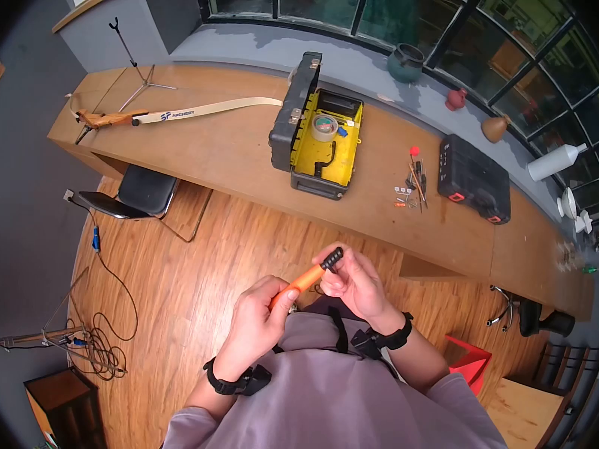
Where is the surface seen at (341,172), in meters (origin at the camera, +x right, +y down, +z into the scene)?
(0.144, -0.178, 0.768)

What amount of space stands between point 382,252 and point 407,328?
1.30 m

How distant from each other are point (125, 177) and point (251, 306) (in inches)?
51.45

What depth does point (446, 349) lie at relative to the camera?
1.54m

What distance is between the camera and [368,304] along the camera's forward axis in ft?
0.96

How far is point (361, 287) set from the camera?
28.9cm

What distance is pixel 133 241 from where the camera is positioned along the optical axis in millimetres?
1396

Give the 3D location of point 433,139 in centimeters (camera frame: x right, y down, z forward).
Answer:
(58.1, -37.3, 82.9)

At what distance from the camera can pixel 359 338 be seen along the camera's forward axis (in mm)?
340

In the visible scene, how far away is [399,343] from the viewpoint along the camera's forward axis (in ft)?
1.05

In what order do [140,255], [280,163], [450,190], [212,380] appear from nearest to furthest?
[212,380]
[280,163]
[450,190]
[140,255]

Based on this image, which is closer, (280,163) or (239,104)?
(280,163)

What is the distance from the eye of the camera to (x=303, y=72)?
51.9 centimetres

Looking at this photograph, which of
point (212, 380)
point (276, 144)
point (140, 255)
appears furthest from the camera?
point (140, 255)

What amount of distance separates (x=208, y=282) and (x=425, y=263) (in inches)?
61.21

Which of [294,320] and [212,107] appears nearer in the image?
[294,320]

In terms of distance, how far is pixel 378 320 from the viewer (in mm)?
314

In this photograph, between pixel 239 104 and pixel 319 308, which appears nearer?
pixel 319 308

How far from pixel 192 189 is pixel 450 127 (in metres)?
1.59

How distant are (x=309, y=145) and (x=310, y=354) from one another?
664 mm

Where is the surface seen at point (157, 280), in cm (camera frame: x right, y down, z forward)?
(-99.8, 39.0, 136.1)

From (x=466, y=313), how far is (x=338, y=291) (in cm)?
207.2

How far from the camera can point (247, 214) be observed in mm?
1523
